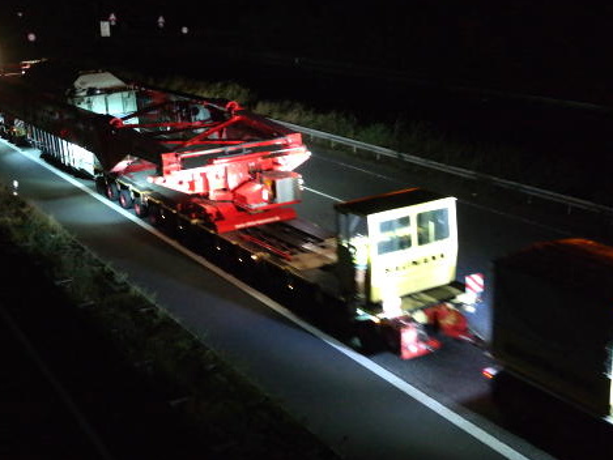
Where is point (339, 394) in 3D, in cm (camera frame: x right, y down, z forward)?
(47, 235, 1136)

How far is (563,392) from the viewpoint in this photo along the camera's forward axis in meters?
9.25

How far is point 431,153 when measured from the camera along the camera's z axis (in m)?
23.7

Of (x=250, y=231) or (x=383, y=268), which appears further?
(x=250, y=231)

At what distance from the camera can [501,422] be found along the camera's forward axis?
34.3ft

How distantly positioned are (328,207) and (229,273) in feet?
16.2

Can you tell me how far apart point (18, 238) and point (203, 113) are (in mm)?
6630

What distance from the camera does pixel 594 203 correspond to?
1830 cm

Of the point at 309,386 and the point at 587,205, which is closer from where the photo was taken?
the point at 309,386

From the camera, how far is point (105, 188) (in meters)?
21.9

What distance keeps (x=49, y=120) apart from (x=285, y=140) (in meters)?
9.94

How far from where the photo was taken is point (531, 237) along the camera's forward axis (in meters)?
17.1

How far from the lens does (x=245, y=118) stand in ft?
64.0

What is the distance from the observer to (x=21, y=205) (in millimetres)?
20493

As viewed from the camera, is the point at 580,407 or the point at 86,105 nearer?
the point at 580,407

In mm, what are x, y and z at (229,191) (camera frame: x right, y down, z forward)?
(-1753, -877, 18022)

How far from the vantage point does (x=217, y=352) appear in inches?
492

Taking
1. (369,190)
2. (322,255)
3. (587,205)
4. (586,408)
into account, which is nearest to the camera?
(586,408)

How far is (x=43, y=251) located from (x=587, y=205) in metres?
11.9

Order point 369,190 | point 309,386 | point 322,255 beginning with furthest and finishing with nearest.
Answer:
point 369,190
point 322,255
point 309,386

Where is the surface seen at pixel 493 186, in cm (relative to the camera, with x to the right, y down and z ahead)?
(480, -112, 2031)

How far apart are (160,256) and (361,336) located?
6426 mm

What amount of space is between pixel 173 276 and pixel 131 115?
6.73m
